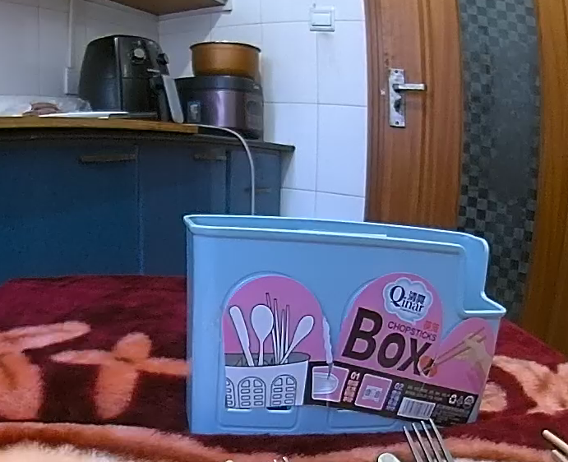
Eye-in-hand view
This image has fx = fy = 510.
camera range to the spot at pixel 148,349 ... 343 mm
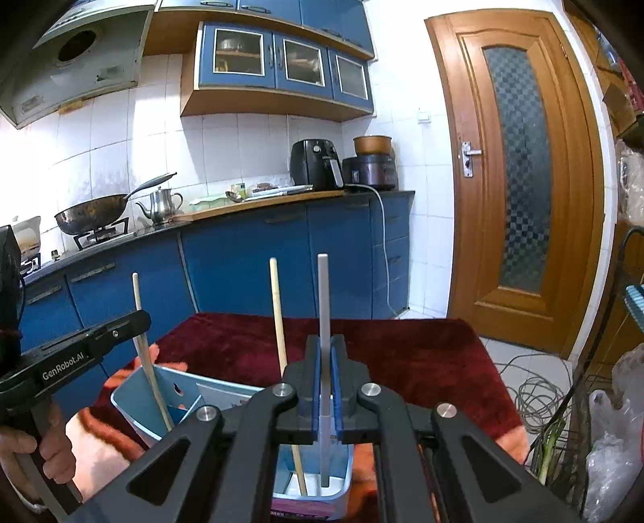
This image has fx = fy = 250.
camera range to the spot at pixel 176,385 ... 183 mm
